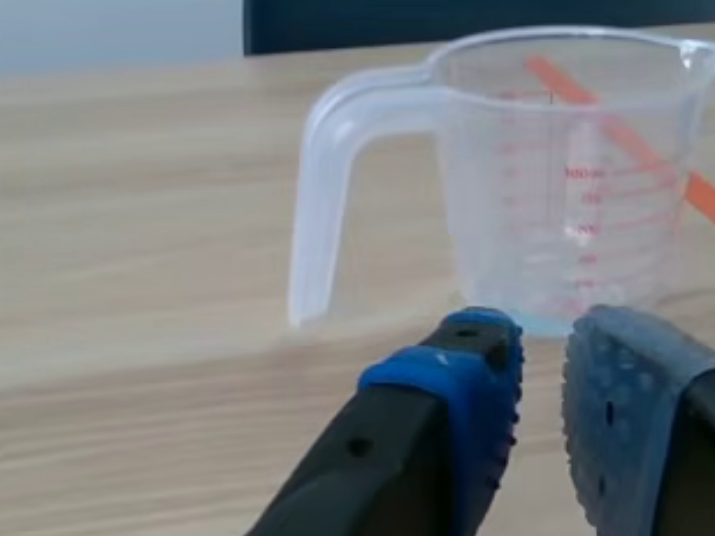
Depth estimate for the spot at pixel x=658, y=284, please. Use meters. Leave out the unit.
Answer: 0.308
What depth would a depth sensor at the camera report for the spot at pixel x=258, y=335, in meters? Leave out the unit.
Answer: 0.327
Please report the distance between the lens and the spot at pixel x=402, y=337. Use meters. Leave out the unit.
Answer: 0.320
